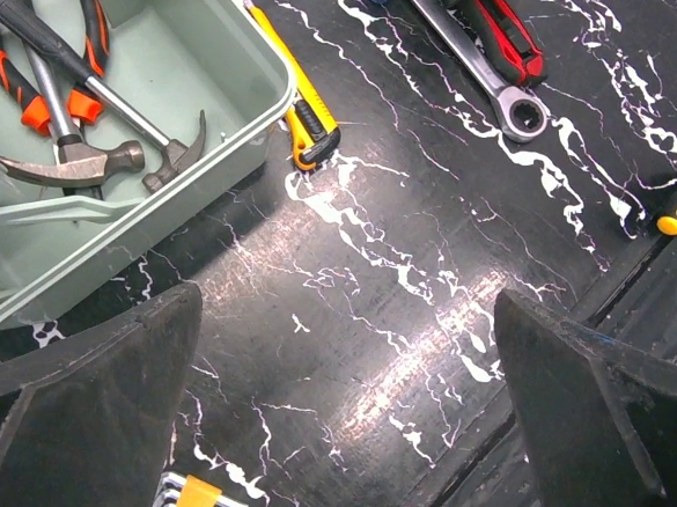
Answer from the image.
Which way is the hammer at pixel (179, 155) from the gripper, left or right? Left
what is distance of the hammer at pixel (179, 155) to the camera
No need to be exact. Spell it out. Thirteen inches
